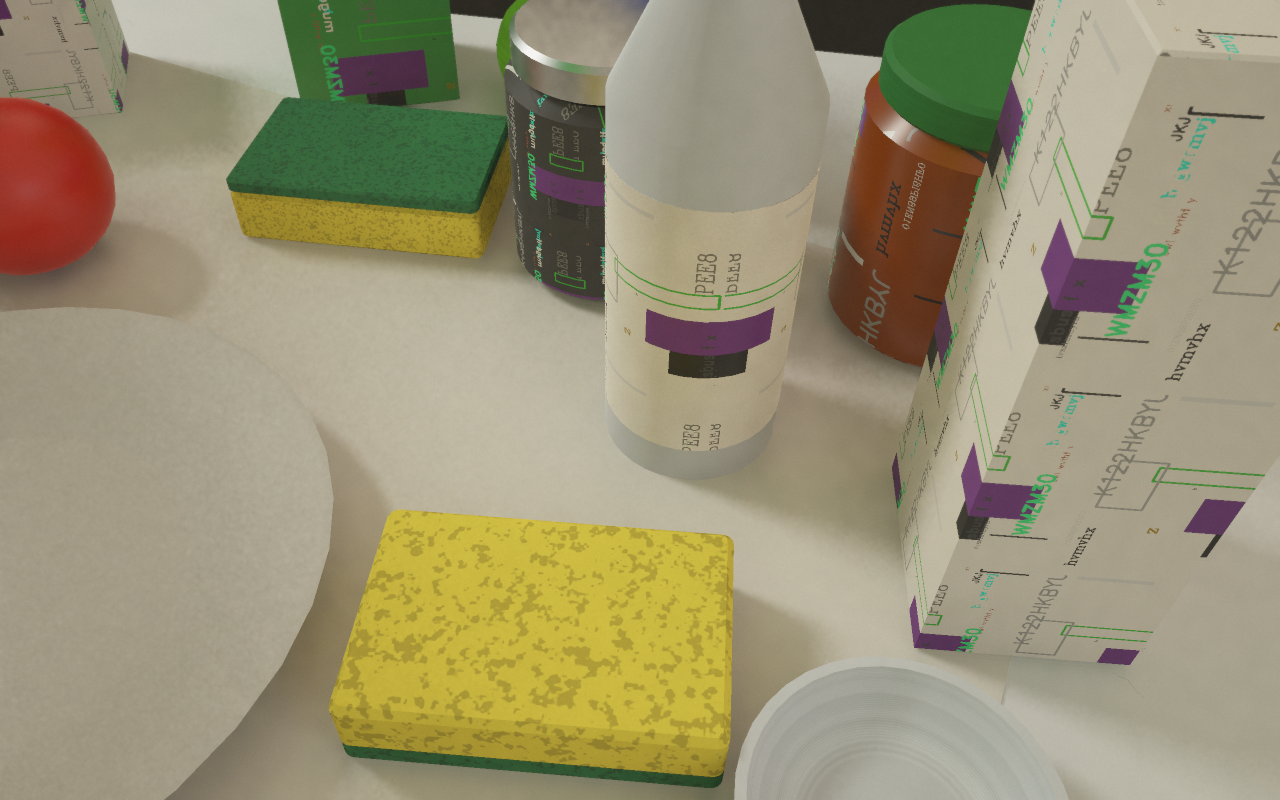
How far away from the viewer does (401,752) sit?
0.908 feet

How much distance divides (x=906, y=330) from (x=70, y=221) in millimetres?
318

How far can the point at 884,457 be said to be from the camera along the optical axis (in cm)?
36.2

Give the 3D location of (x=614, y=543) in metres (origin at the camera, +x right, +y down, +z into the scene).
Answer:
(-0.007, 0.042, 0.301)

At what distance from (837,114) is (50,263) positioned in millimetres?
363

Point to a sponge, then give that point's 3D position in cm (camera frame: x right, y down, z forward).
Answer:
(374, 177), at (-10.9, -9.1, 42.2)

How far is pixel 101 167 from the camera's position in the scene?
40.5 centimetres

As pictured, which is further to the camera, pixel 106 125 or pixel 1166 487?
pixel 106 125

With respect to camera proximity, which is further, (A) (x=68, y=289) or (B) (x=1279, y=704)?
(A) (x=68, y=289)

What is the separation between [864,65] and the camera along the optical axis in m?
0.56

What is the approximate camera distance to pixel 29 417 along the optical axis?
35.6 cm

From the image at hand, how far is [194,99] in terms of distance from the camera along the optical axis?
51.7cm

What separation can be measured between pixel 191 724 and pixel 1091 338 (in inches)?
9.38

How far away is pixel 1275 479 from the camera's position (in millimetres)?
360

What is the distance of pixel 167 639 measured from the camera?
11.76 inches

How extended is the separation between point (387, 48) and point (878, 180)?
0.26 metres

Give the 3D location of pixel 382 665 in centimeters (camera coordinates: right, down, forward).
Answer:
(-6.8, 7.0, 27.2)
